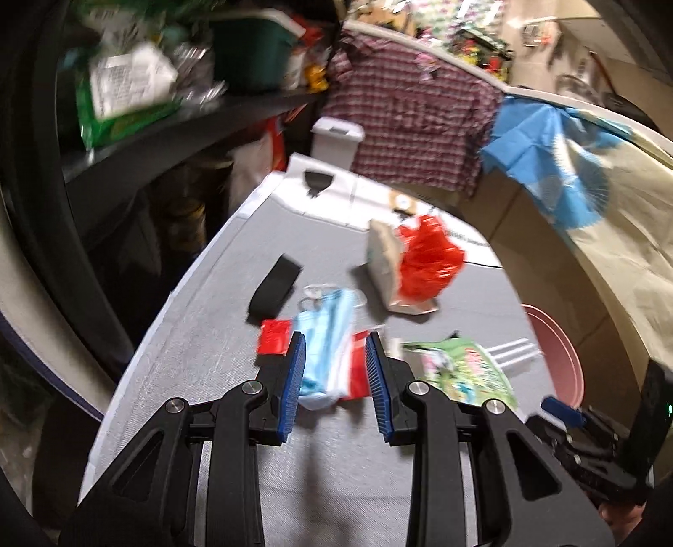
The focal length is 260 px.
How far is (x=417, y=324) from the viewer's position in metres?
0.278

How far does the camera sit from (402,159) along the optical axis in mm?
1101

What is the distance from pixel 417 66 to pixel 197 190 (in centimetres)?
100.7

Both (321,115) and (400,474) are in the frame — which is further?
(321,115)

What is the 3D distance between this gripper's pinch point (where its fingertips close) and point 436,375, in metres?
0.088

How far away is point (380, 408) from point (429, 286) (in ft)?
0.697

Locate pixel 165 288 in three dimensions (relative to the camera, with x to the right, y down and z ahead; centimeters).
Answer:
(-30.6, 2.6, 38.9)

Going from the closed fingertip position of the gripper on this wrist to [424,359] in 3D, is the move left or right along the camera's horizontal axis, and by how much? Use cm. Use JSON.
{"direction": "right", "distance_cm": 6.2}

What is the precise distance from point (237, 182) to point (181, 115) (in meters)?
0.343

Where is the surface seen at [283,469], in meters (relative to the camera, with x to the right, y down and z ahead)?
(-0.037, 0.135, 0.139)

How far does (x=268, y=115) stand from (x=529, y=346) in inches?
22.05

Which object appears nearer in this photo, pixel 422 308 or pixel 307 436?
pixel 307 436

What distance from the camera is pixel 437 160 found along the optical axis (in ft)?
3.504

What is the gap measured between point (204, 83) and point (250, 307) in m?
0.313

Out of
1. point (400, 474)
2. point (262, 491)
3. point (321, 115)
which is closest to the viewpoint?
point (262, 491)

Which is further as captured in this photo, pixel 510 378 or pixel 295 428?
pixel 510 378

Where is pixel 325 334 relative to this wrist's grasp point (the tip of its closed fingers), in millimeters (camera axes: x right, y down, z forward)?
(-8, 9, 54)

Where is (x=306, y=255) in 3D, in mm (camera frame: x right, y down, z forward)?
(-36, -23, 314)

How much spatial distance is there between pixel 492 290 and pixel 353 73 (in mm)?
1019

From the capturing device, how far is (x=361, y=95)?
0.923 m

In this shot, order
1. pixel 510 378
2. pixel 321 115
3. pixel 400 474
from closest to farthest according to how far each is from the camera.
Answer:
pixel 400 474 → pixel 510 378 → pixel 321 115

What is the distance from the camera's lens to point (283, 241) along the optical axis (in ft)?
1.045

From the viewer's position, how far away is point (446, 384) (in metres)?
0.166

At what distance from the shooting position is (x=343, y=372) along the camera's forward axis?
0.165m

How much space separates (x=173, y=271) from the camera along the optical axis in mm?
417

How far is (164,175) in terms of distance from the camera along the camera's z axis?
1.232 feet

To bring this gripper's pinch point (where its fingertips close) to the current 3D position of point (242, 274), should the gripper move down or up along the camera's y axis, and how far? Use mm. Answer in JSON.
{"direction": "up", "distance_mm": 35}
